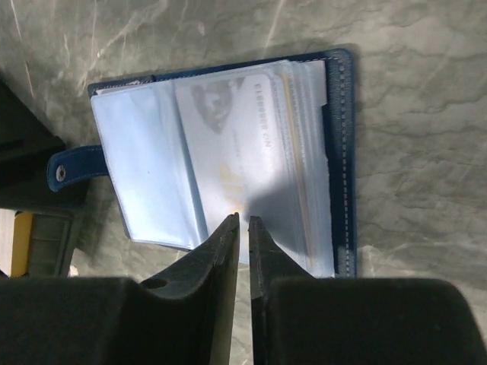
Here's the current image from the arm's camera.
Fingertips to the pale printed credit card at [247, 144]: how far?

1.4 inches.

